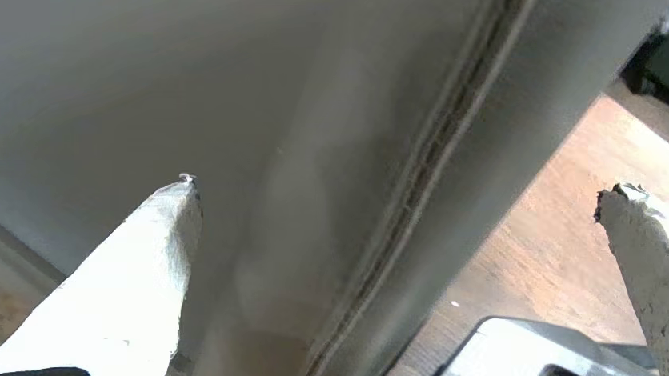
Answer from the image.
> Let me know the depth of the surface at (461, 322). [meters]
0.932
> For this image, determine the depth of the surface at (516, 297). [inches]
39.0
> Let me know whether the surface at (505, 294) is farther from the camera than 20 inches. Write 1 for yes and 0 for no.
1
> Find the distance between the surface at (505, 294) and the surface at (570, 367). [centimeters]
38.9
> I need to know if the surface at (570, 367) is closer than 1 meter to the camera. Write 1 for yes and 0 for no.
1
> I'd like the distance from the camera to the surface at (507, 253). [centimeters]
107.1
